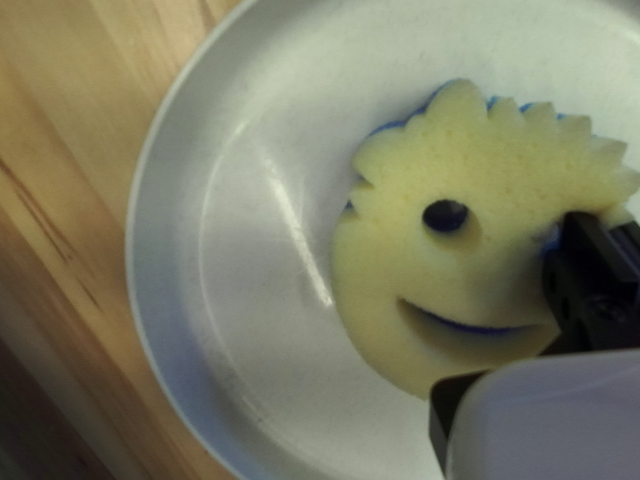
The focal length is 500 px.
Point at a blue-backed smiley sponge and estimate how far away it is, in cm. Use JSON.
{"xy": [478, 171], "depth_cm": 14.4}
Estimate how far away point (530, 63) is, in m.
0.172
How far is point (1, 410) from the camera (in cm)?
21.5
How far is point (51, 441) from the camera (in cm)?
22.1
